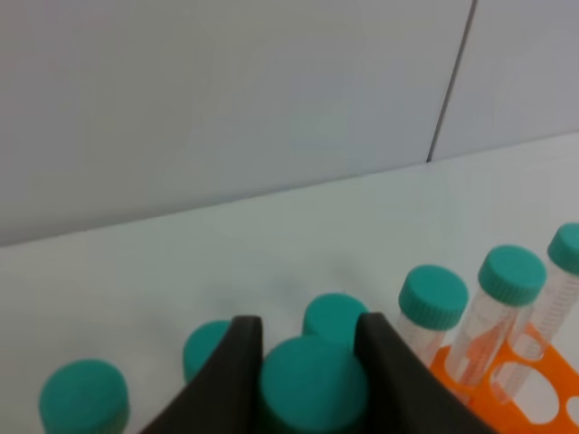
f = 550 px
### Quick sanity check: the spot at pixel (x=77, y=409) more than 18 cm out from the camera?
No.

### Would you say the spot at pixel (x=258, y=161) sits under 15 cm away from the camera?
No.

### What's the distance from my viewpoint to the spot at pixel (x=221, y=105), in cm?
30.2 cm.

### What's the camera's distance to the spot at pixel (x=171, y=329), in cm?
It's roughly 25.5 cm from the lens.

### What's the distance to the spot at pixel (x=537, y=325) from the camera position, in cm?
Estimated at 21.0 cm.

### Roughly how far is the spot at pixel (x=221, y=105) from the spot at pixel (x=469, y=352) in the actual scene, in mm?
Straight line: 184 mm.

